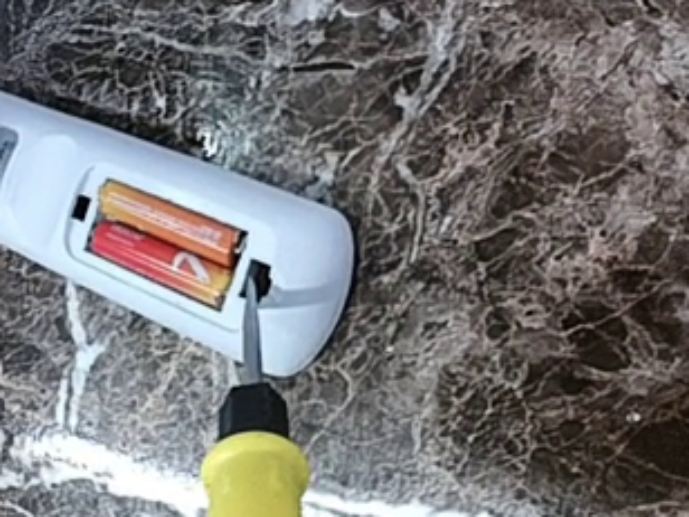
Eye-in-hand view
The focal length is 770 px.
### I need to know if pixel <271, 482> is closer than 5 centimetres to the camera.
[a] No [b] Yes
a

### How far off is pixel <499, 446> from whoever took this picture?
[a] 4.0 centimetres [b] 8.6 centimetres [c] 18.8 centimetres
c

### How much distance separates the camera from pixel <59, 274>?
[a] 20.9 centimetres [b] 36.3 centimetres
a

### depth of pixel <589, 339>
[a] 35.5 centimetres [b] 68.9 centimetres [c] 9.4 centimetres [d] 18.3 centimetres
d

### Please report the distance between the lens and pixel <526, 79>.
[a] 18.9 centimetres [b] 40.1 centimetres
a

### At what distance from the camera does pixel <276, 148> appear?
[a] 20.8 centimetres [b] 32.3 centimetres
a

